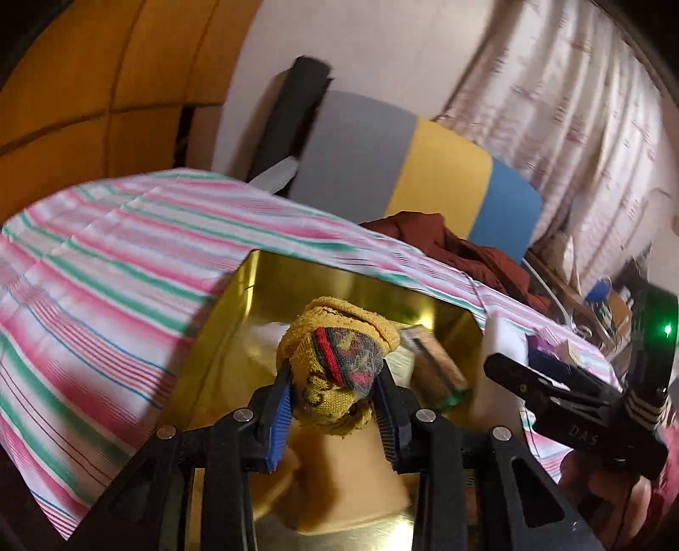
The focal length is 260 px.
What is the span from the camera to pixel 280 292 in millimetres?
283

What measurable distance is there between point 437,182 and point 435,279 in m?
0.661

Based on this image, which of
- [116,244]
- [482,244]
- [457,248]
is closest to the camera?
[116,244]

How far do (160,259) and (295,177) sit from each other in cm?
76.4

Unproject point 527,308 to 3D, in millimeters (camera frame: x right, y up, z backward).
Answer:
(482, -31, -519)

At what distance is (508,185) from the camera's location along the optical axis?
2.925 ft

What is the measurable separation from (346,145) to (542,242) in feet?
4.133

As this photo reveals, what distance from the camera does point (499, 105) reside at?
31.01 inches

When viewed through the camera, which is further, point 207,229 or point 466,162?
point 466,162

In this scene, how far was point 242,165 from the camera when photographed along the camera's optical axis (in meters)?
1.148

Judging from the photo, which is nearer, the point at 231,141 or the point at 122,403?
the point at 122,403

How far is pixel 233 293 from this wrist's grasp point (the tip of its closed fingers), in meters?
0.128

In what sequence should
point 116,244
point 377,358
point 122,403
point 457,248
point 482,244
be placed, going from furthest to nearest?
point 482,244
point 457,248
point 116,244
point 122,403
point 377,358

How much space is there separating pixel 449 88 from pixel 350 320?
1.323m

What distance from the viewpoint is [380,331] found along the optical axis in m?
0.129

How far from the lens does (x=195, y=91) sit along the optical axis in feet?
2.148

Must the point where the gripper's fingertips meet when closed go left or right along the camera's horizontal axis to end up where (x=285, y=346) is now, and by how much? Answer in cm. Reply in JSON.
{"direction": "left", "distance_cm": 2.3}

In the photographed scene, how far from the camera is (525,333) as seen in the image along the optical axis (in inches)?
16.42

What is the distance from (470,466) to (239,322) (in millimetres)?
224

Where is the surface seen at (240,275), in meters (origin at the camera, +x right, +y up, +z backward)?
(-0.085, 0.019, -0.229)

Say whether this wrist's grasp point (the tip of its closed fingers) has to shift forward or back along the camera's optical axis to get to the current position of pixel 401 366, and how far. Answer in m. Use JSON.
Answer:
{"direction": "forward", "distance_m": 0.085}

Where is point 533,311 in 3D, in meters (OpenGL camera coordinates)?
(0.513, -0.039, -0.527)

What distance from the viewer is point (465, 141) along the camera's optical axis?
0.852 m

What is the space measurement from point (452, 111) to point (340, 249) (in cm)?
108.3

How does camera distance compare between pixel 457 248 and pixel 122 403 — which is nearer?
pixel 122 403

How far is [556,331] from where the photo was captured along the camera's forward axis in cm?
49.9

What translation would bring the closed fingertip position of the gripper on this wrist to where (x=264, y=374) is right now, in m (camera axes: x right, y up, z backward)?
(-0.057, -0.030, -0.073)
